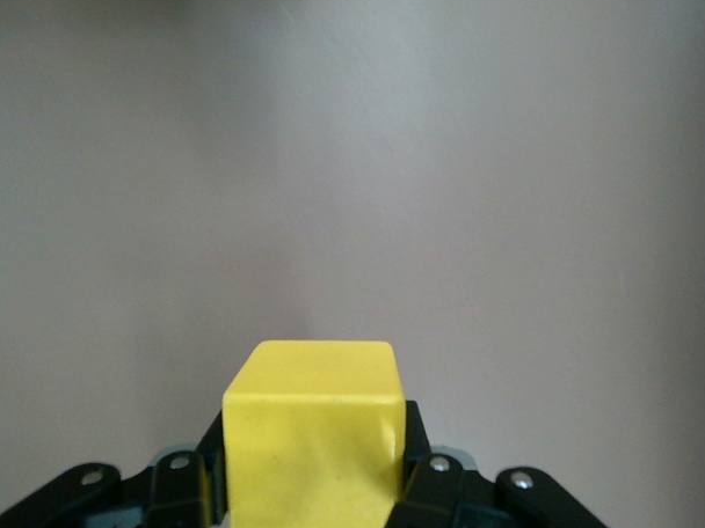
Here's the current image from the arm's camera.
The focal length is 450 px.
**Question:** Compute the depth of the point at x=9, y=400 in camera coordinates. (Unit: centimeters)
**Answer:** Roughly 34.8 cm from the viewpoint.

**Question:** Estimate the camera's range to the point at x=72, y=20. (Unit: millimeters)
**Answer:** The camera is 317 mm from the point at x=72, y=20.

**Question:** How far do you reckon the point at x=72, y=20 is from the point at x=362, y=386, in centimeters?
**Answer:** 34.7 cm

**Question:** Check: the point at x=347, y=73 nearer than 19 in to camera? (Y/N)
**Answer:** Y

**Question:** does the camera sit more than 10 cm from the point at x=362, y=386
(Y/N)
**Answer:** Y

